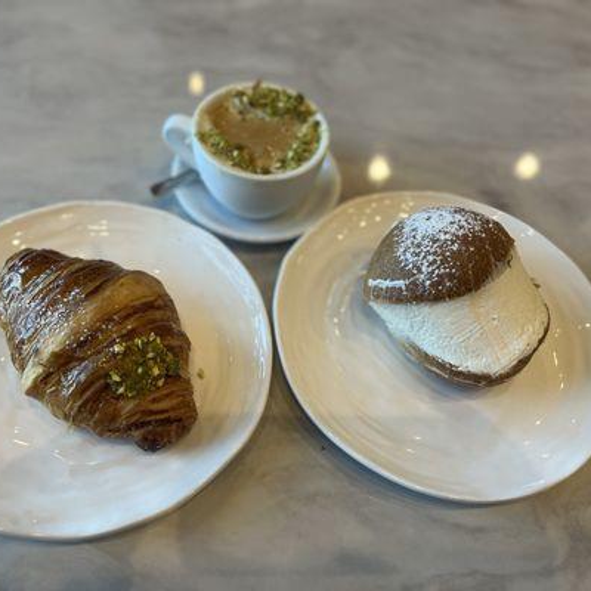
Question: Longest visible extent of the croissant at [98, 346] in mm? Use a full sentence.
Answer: The length of the croissant at [98, 346] is about 135 millimeters.

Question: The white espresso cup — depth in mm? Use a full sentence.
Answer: The white espresso cup lies at roughly 609 millimeters from the camera.

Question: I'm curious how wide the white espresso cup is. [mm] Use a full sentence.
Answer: The width of the white espresso cup is 84 millimeters.

